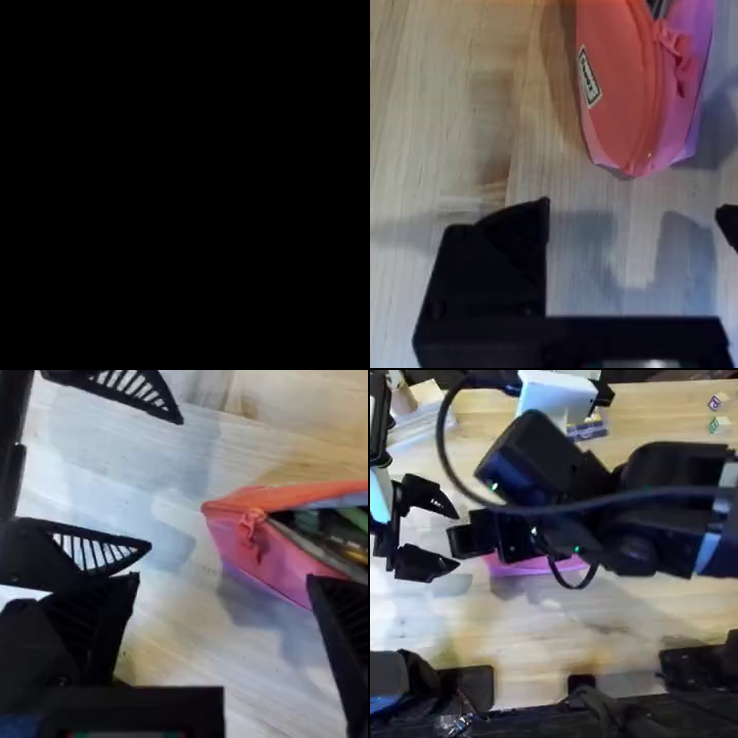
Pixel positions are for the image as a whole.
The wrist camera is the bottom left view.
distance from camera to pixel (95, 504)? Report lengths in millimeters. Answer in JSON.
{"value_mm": 405}
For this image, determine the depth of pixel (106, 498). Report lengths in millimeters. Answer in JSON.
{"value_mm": 397}
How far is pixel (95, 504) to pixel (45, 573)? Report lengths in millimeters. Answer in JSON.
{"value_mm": 170}
